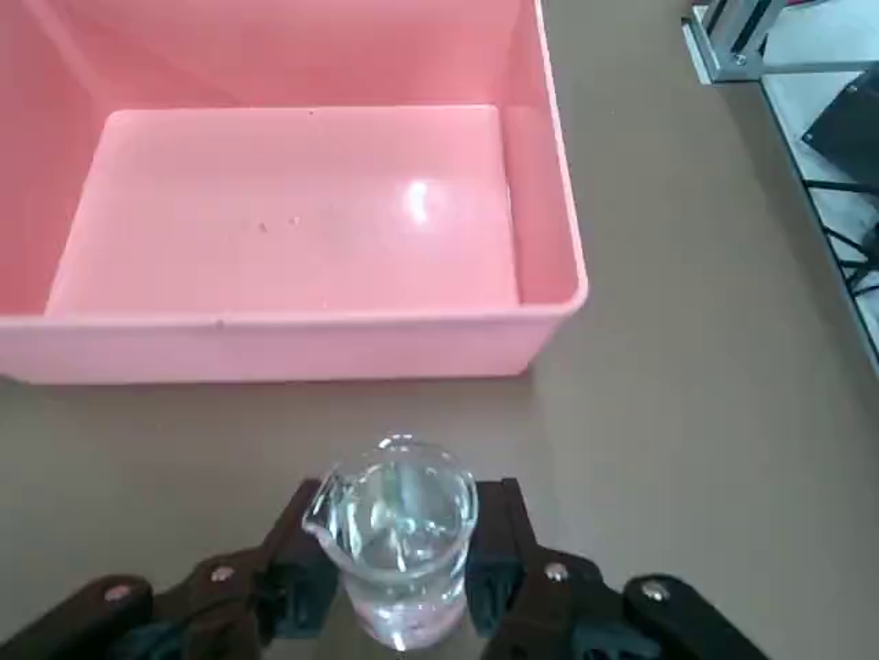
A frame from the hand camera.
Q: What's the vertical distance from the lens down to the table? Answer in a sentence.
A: The camera is at 301 mm.
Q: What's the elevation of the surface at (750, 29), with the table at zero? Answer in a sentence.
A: Its height is 28 mm.
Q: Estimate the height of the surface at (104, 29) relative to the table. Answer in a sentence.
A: Its height is 67 mm.
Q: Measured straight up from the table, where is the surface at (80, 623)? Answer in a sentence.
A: It's 205 mm up.
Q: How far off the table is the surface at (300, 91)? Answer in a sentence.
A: Its height is 18 mm.
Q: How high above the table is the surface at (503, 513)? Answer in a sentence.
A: It's 169 mm up.
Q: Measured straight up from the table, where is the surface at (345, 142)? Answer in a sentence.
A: Its height is 0 mm.
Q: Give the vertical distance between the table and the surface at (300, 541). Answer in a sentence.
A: It's 177 mm up.
